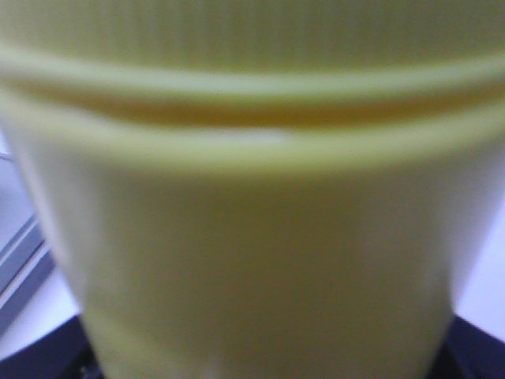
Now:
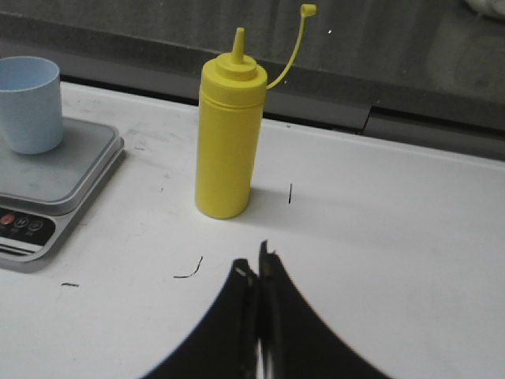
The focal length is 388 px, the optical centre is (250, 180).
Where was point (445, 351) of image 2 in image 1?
out of view
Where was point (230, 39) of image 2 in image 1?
out of view
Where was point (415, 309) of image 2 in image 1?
out of view
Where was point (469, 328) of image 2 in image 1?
out of view
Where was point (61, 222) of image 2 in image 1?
out of view
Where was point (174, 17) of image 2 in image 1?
out of view
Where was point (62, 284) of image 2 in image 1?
out of view
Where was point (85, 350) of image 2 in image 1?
out of view
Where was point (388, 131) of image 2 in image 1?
out of view
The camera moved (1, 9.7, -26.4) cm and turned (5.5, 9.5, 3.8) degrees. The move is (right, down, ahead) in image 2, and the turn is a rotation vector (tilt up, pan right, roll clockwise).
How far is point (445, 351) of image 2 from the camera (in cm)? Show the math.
Same point in image 1: out of view, so can't triangulate
Estimated depth ~ 35.1 cm
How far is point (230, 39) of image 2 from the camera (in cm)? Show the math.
Same point in image 1: out of view, so can't triangulate
Estimated depth ~ 60.6 cm
